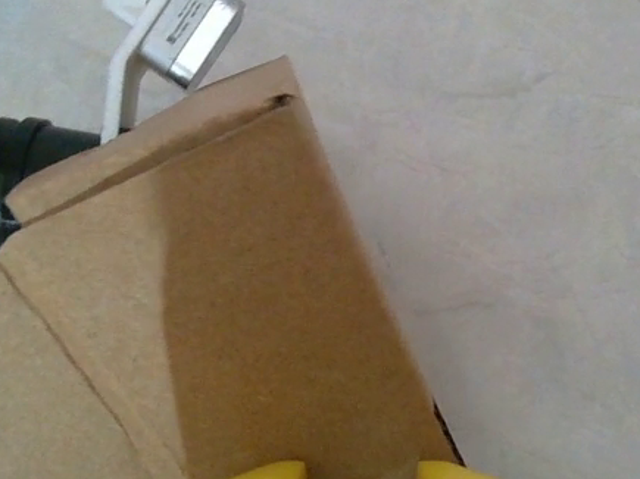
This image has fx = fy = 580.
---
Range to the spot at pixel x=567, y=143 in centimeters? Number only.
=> 30.9
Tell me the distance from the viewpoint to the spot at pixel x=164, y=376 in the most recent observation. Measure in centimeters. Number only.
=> 8.8
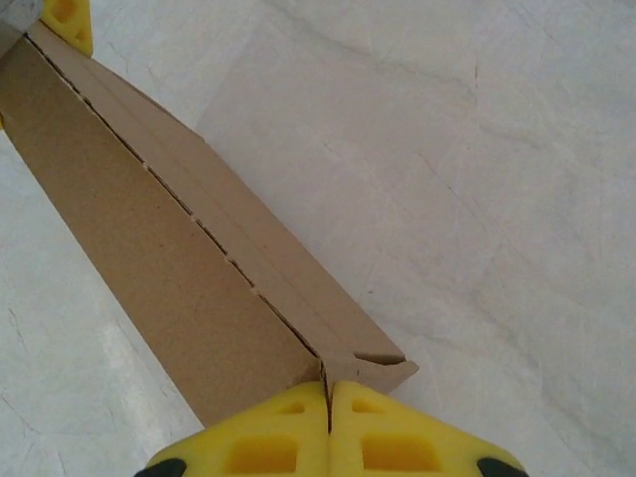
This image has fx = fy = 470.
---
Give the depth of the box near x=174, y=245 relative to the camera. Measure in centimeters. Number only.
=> 12.1
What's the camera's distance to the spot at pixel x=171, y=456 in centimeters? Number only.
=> 6.6
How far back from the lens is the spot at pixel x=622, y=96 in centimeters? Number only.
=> 30.1
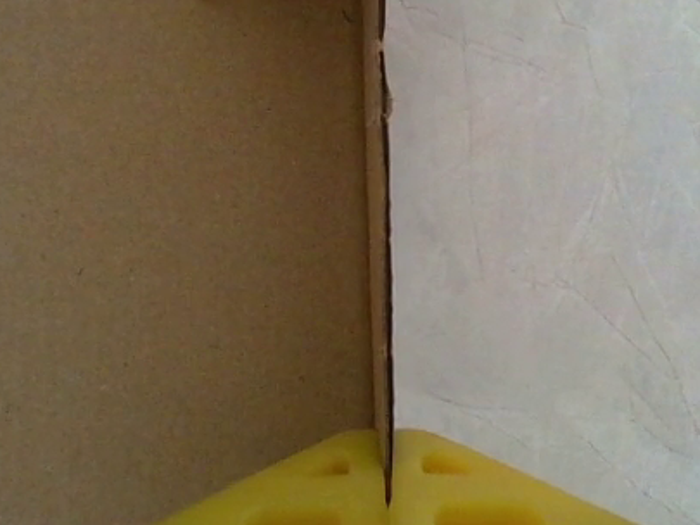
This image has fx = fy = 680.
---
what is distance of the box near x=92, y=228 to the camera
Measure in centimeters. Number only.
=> 13.5
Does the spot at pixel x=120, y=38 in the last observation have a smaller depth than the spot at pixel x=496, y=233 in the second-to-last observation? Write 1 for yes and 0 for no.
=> 1
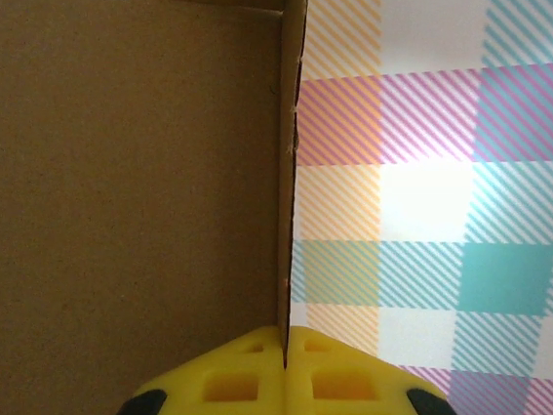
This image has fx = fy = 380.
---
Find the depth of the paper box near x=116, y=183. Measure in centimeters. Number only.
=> 14.0
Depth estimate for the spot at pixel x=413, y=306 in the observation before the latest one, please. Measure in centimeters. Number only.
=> 16.1
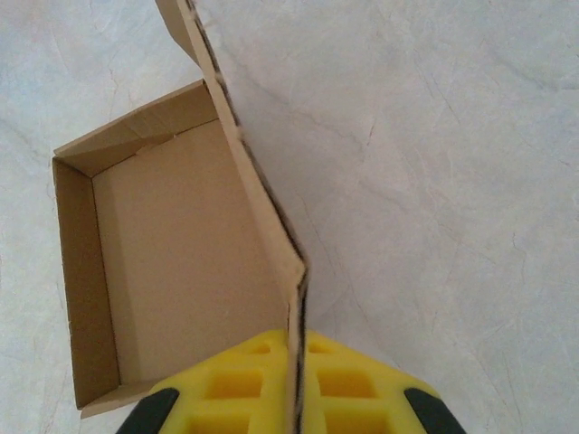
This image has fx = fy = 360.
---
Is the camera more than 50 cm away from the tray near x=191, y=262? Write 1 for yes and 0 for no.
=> 0
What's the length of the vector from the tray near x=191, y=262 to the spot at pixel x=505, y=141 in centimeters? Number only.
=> 24.1
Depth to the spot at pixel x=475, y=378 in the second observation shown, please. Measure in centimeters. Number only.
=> 26.6
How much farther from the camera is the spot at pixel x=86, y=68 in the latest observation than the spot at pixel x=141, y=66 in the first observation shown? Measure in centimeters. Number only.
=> 13.9
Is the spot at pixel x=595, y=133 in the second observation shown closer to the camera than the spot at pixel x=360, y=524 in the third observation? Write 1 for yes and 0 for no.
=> 0
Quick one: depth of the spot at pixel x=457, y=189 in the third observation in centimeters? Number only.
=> 16.5
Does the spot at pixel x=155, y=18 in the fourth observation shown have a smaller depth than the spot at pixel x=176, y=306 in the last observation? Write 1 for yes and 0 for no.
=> 1
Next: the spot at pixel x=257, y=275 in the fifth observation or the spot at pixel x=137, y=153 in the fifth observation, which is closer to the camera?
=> spot at pixel x=257, y=275 in the fifth observation
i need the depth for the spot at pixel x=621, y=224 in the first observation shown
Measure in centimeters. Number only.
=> 27.9
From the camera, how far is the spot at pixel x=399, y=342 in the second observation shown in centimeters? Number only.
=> 27.6
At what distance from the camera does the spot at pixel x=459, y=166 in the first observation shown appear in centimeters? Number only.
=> 32.5
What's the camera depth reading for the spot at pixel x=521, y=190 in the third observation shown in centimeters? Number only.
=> 17.1
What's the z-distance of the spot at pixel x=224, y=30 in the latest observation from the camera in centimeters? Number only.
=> 33.9
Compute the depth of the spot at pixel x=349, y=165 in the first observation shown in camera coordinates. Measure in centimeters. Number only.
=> 35.2
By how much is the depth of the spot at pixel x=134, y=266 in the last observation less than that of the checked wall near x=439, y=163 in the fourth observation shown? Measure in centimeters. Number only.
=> 9.5
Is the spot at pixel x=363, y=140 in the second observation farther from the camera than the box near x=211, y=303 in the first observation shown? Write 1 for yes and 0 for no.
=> 1
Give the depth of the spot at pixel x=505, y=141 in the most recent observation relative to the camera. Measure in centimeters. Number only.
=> 24.3
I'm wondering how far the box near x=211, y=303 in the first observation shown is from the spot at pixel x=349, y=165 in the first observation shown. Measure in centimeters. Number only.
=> 27.3
